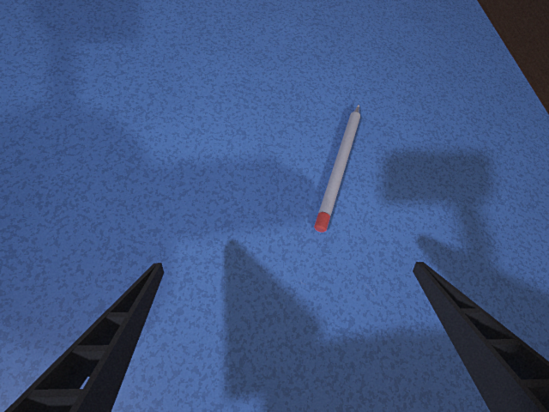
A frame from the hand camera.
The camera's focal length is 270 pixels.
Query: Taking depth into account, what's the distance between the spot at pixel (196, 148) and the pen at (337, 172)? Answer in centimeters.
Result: 8.9
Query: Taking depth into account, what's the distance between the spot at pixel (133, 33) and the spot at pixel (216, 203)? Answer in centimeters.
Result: 15.4
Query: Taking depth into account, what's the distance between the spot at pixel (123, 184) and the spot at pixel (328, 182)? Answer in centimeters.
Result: 12.0
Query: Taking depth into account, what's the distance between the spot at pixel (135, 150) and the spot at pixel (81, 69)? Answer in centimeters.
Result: 7.7
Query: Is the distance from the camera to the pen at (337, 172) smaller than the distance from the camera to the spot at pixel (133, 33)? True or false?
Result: True
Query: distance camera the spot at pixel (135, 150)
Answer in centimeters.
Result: 15.9
